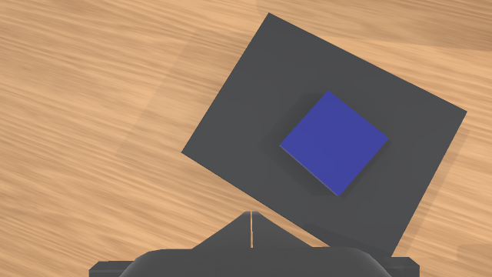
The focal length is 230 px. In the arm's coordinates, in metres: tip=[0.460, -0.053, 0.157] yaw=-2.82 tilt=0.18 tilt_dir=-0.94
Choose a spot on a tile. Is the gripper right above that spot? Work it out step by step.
Tile: at (334, 142)
Spot straight below the gripper: (256, 196)
Offset right in the picture ≈ 0.066 m
Offset up in the picture ≈ 0.047 m
Picture right, in the arm's axes = (cos(yaw), sin(yaw)) = (cos(-2.82), sin(-2.82)) = (-0.949, -0.316)
Picture up, in the arm's axes = (-sin(yaw), cos(yaw)) = (0.316, -0.949)
Move = offset right × picture right + offset up × picture up = 0.066 × (-0.949, -0.316) + 0.047 × (0.316, -0.949) = (-0.048, -0.065) m
New position = tip + move = (0.460, -0.053) + (-0.048, -0.065) = (0.412, -0.118) m
Length of the move = √((-0.048)² + (-0.065)²) = 0.081 m
Lined up (within 0.02 m)? 0.081 ≥ 0.02, so no
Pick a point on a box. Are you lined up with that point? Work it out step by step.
Box: at (284, 98)
Spot straight below the gripper: (256, 196)
Offset right in the picture ≈ 0.028 m
Offset up in the picture ≈ 0.089 m
Picture right, in the arm's axes = (cos(yaw), sin(yaw)) = (cos(-2.82), sin(-2.82)) = (-0.949, -0.316)
Picture up, in the arm's axes = (-sin(yaw), cos(yaw)) = (0.316, -0.949)
Move = offset right × picture right + offset up × picture up = 0.028 × (-0.949, -0.316) + 0.089 × (0.316, -0.949) = (0.002, -0.093) m
New position = tip + move = (0.460, -0.053) + (0.002, -0.093) = (0.462, -0.146) m
Length of the move = √(0.002² + (-0.093)²) = 0.093 m
Lined up (within 0.02 m)? 0.093 ≥ 0.02, so no
